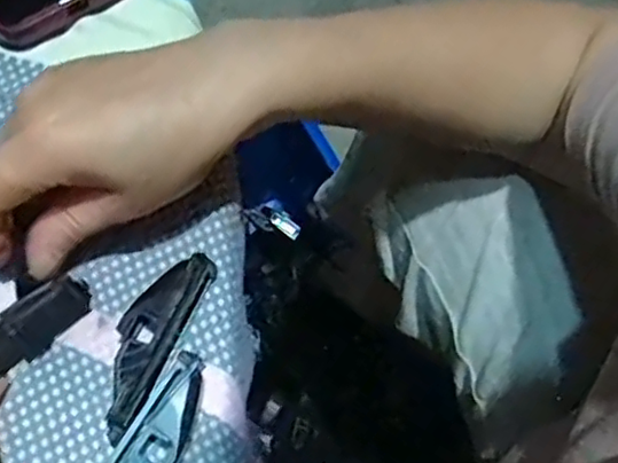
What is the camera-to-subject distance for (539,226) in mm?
422

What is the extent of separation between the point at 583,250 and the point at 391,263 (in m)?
0.12

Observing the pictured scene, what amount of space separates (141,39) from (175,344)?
158 millimetres

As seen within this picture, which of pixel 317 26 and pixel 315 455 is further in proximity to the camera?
pixel 315 455

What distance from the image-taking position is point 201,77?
271 mm

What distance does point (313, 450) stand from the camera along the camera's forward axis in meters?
0.94

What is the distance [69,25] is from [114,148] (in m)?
0.12

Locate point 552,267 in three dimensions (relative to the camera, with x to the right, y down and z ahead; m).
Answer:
(0.145, 0.022, 0.433)

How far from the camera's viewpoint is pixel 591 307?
436mm

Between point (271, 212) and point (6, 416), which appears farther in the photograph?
point (271, 212)

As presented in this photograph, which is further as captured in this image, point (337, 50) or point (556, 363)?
point (556, 363)

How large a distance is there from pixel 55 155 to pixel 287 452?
75.1 cm

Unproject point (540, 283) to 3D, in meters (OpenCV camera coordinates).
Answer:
(0.139, 0.031, 0.437)

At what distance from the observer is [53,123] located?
0.856ft

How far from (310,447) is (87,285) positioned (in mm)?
679

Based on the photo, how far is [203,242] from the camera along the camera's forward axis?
12.83 inches

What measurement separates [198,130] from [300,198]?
35.92 inches

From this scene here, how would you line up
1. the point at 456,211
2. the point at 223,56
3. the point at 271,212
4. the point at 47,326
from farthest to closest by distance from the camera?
the point at 271,212 → the point at 456,211 → the point at 47,326 → the point at 223,56

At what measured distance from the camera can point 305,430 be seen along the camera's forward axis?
921 mm

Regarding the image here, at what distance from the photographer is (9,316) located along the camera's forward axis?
0.979 feet

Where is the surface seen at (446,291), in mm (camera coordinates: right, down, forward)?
(87, 38, 460)

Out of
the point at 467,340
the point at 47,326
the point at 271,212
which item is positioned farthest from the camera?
the point at 271,212

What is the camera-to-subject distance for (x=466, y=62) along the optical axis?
1.093ft
